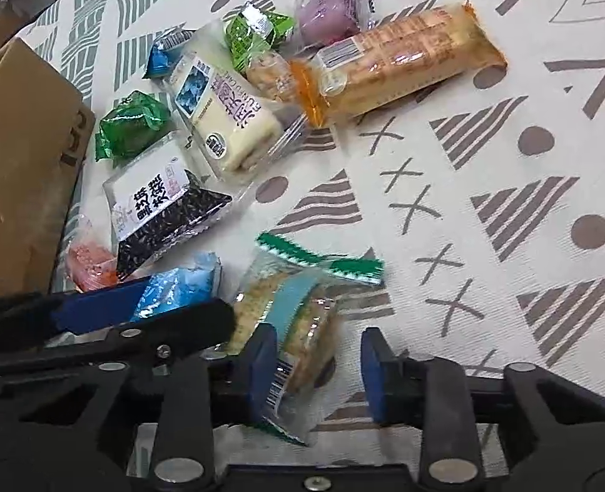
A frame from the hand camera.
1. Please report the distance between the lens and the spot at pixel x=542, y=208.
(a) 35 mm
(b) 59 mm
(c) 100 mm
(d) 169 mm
d
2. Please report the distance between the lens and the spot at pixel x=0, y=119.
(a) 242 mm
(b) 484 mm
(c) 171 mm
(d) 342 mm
a
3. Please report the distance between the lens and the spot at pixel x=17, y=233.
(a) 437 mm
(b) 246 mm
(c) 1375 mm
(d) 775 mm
b
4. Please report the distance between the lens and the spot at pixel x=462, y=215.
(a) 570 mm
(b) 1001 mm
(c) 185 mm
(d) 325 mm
c
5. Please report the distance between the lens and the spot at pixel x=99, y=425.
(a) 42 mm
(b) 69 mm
b
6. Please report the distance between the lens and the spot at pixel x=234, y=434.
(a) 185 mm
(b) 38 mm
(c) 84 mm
a
